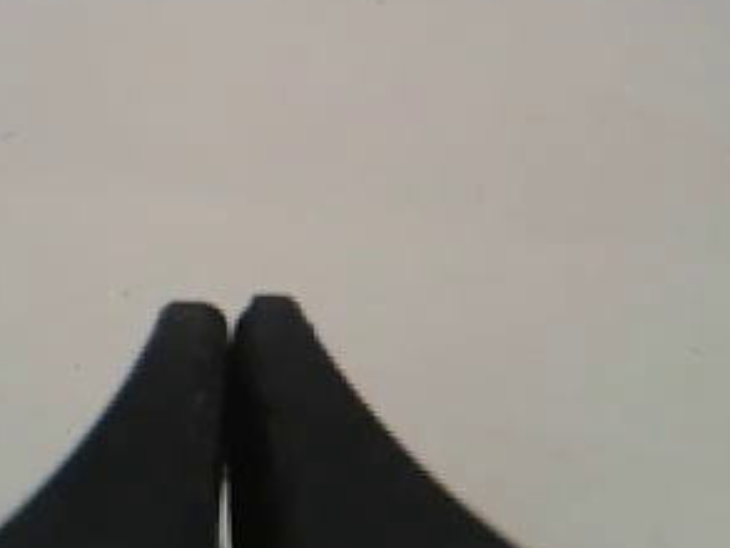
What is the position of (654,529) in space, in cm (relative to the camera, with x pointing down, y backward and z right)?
(6.9, -36.4, 7.8)

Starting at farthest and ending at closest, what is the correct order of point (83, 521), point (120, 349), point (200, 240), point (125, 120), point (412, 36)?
point (412, 36)
point (125, 120)
point (200, 240)
point (120, 349)
point (83, 521)

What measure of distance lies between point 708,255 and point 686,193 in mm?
38

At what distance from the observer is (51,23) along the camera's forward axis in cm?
50.6

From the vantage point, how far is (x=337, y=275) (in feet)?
1.371

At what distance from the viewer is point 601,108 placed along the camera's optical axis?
532 millimetres

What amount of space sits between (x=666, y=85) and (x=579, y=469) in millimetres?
239

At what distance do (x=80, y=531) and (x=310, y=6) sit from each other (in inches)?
19.68

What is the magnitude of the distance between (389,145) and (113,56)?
0.121m

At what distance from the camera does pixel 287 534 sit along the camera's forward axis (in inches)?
3.08

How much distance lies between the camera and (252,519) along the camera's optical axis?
9.9 centimetres

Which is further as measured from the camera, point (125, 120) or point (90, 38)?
point (90, 38)

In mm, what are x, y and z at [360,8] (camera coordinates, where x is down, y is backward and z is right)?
(-123, -562, -1)

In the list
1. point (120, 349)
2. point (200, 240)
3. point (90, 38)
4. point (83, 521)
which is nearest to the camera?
point (83, 521)

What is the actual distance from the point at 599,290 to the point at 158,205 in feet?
0.508

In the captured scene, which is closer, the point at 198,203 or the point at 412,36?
the point at 198,203

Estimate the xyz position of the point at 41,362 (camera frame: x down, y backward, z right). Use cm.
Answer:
(2.7, -36.3, -9.6)

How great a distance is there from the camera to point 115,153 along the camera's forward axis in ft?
1.462

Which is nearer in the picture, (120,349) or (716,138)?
(120,349)

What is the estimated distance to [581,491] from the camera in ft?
1.209

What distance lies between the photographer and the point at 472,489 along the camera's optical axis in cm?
36.1

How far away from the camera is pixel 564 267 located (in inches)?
17.49

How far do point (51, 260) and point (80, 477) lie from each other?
1.064 feet
